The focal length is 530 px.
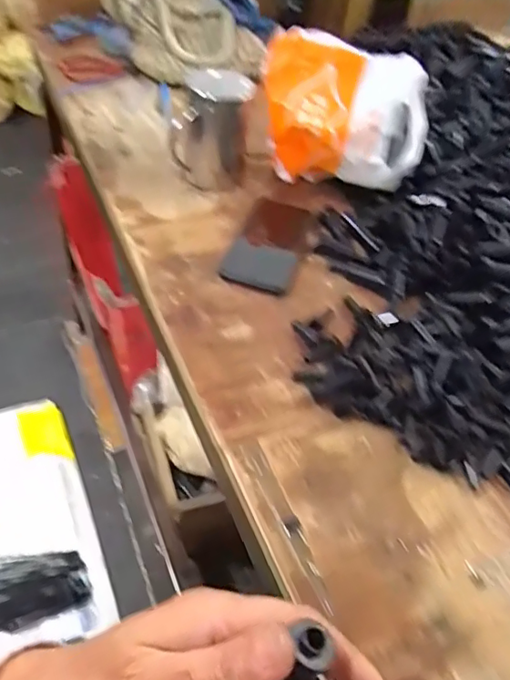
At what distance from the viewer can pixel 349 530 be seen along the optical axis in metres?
0.387

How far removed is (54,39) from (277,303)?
2.371 feet

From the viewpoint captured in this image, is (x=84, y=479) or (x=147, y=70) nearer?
(x=147, y=70)

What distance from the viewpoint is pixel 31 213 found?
64.72 inches

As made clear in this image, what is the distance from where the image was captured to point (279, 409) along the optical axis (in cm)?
45.1

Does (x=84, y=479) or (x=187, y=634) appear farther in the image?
(x=84, y=479)

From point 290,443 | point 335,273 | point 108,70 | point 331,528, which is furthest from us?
point 108,70

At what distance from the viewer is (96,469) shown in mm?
1198

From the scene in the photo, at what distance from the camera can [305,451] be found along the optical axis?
428 millimetres

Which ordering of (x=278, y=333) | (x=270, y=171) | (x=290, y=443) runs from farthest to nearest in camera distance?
(x=270, y=171)
(x=278, y=333)
(x=290, y=443)

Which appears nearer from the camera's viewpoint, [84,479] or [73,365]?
[84,479]

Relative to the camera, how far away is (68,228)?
103.9cm

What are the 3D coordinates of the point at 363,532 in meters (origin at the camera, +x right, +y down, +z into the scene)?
(0.079, 0.141, 0.388)

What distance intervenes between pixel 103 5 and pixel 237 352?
2.533ft

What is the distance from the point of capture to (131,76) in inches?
33.46

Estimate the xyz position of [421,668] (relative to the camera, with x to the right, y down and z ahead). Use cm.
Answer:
(10.3, 20.4, 33.1)

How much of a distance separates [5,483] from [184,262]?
817mm

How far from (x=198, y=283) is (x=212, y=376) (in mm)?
120

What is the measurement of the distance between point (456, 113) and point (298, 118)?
1.096 ft

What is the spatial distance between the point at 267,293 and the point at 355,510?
235 mm

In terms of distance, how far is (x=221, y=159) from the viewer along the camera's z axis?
69.4 centimetres

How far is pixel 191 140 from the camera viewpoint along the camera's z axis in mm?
653

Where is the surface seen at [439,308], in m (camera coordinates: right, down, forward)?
(0.187, -0.032, 0.539)
